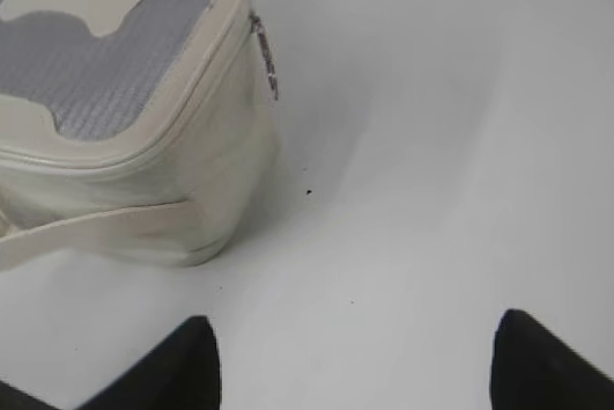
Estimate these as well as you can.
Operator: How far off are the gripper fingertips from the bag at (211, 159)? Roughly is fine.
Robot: Around 20 centimetres.
